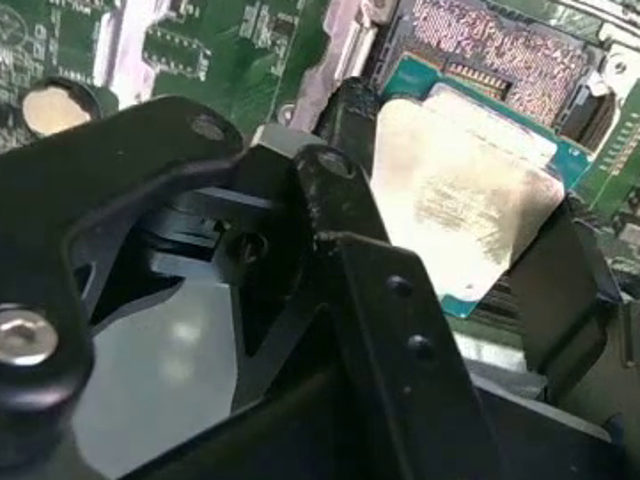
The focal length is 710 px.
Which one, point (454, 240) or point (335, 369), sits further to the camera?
point (454, 240)

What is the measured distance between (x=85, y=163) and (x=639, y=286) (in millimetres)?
199

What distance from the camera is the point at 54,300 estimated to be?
0.226 ft

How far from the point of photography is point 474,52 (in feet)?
0.631

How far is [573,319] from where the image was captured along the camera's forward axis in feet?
0.402

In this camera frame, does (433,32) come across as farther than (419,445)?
Yes

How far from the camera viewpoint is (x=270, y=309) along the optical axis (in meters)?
0.107

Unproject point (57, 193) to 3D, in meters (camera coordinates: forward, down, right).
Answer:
(0.081, -0.005, -0.029)

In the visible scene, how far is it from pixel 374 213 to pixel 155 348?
5.24 inches

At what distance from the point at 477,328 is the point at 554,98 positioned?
0.306 feet

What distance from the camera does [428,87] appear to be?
134mm

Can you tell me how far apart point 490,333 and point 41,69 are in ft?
0.560

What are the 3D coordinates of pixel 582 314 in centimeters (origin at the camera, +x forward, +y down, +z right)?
(12.1, 1.3, 4.7)

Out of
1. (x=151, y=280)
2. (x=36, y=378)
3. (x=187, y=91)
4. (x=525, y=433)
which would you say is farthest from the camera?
(x=187, y=91)

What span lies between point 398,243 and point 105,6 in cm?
11.3

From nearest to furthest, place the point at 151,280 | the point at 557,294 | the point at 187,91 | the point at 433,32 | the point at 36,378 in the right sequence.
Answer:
the point at 36,378
the point at 151,280
the point at 557,294
the point at 433,32
the point at 187,91

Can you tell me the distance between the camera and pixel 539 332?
131 millimetres

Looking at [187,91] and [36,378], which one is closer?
[36,378]

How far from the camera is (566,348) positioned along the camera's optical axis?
122mm

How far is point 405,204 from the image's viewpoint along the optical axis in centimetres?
14.6

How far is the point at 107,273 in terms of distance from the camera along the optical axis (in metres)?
0.094

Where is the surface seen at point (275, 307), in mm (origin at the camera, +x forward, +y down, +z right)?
(107, 10, -6)
